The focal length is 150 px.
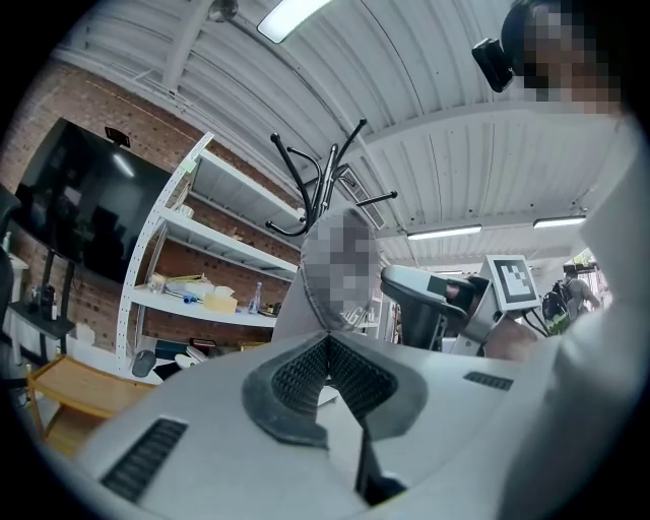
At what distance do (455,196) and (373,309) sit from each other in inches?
89.09

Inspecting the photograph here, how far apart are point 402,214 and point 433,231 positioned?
24.17 inches

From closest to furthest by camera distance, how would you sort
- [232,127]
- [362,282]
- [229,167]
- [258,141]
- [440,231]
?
[362,282] < [229,167] < [232,127] < [258,141] < [440,231]

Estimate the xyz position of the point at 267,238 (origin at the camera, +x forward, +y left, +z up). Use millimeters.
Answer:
(1690, 675, 222)

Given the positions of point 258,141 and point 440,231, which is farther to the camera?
point 440,231

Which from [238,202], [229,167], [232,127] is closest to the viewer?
[229,167]

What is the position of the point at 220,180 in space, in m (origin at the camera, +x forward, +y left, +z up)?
(0.893, 0.746, 0.547)

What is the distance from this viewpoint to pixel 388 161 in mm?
1633

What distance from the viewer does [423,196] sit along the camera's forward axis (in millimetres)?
2010

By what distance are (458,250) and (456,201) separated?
199.8cm

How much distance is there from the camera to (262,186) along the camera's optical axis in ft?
5.548

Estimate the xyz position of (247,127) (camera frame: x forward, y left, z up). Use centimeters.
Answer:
(139.8, 95.4, 157.4)

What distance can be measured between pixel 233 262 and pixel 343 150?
4.471 feet

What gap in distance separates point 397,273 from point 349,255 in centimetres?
6.7

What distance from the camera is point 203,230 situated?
2.241 ft

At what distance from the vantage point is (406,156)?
149.9 centimetres

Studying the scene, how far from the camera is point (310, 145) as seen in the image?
1618 millimetres

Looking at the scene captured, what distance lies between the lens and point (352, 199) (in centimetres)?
205.4

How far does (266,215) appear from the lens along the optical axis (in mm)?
1310

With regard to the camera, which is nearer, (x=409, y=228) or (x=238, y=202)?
(x=238, y=202)

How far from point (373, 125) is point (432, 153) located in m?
0.761

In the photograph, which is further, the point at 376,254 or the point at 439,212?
the point at 439,212

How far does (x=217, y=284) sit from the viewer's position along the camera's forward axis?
1261 mm
